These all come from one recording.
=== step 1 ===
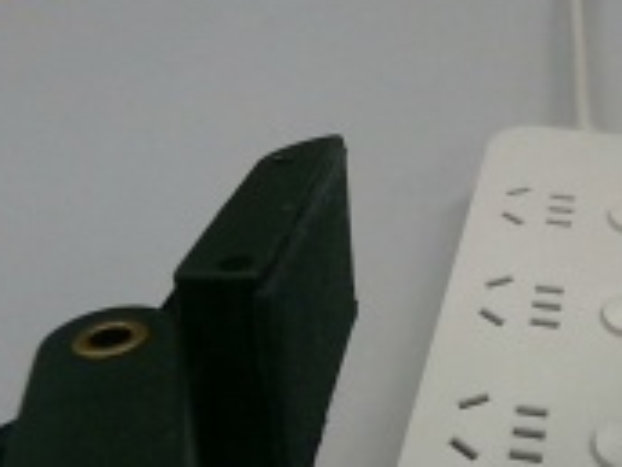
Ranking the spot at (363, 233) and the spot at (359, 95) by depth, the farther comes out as the spot at (359, 95).
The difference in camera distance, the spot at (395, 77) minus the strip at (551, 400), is 7.4 inches.
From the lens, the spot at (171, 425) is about 2.6 inches away.
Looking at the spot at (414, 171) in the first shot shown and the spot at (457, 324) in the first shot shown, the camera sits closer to the spot at (457, 324) in the first shot shown.
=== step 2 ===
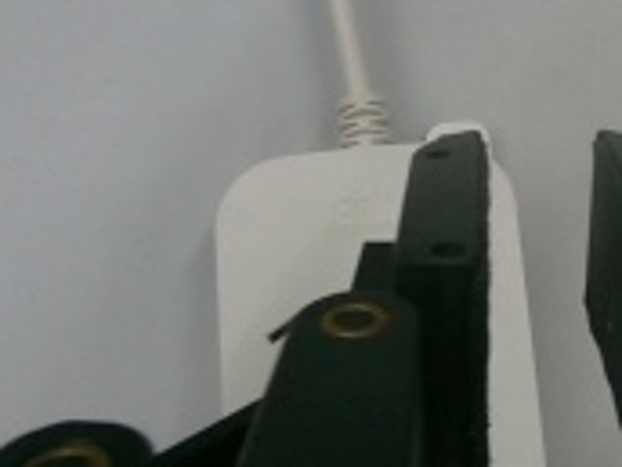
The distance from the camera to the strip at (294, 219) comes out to 7.1 inches.
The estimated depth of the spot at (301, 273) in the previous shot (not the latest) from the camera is 3.5 inches.
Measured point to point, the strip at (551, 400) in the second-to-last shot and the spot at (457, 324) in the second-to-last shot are 1.4 inches apart.
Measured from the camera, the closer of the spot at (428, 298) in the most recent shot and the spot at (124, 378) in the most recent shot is the spot at (428, 298) in the most recent shot.
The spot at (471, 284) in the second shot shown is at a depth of 3.2 inches.
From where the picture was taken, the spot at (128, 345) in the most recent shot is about 8.5 inches away.
